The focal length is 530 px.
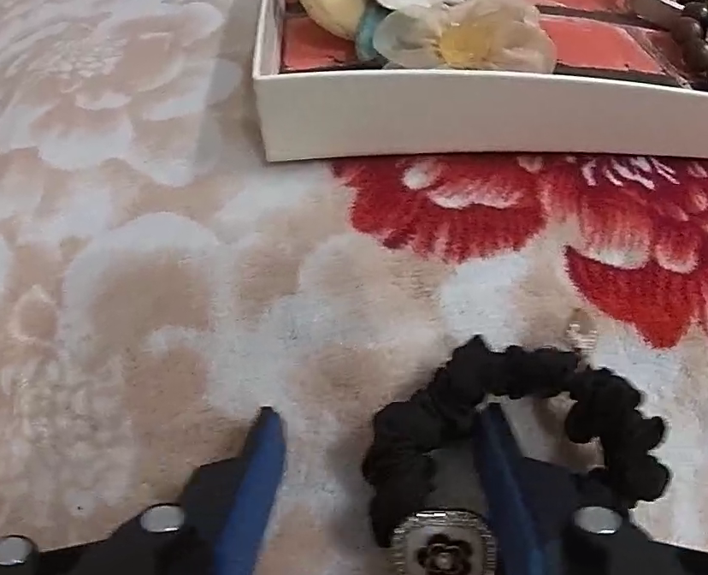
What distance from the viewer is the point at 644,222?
0.544ft

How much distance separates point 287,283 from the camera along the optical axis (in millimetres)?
152

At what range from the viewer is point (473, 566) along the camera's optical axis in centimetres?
9.7

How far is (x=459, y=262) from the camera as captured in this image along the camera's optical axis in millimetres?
156

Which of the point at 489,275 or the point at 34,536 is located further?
the point at 489,275

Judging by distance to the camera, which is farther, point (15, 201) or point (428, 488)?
point (15, 201)

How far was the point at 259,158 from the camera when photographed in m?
0.185

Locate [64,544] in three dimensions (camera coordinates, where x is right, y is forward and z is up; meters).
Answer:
(-0.072, 0.105, -0.063)

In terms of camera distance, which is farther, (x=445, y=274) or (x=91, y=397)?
(x=445, y=274)

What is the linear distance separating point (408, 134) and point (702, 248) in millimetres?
113

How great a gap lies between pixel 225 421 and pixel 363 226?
0.243ft

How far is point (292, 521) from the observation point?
113mm

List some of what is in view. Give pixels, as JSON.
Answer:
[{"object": "black ruffled scrunchie", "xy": [514, 420]}]

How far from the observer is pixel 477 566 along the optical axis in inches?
3.81

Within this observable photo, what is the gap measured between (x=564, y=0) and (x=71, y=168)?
29.1cm

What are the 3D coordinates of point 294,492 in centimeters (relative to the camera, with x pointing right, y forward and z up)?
(-1.4, 11.7, -4.8)

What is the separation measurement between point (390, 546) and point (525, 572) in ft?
0.136

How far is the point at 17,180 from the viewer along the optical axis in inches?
7.20
